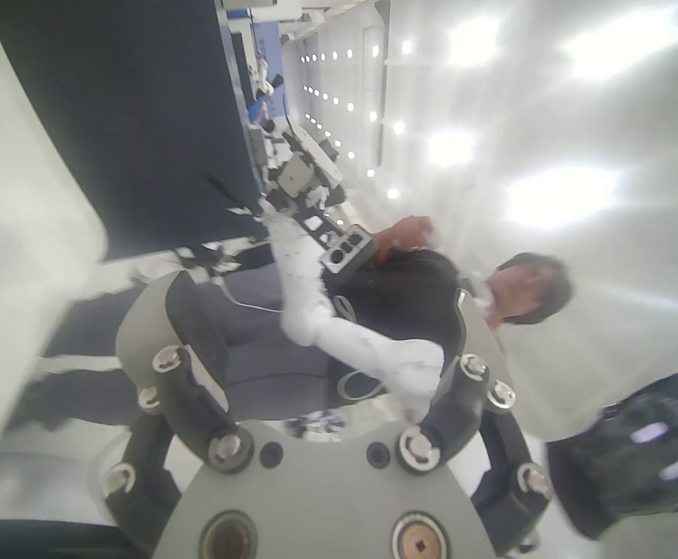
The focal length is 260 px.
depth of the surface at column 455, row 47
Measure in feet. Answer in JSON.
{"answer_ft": 10.9}

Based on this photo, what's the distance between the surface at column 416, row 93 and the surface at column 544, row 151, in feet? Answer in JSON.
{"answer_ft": 8.8}

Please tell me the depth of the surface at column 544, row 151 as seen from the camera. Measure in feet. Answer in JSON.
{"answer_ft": 8.2}

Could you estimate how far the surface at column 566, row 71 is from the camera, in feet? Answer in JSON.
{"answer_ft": 6.9}

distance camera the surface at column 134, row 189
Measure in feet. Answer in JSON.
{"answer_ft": 2.0}

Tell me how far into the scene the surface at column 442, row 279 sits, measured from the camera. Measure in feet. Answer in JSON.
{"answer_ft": 2.5}

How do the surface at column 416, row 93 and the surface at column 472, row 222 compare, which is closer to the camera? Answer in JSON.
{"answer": "surface at column 472, row 222"}

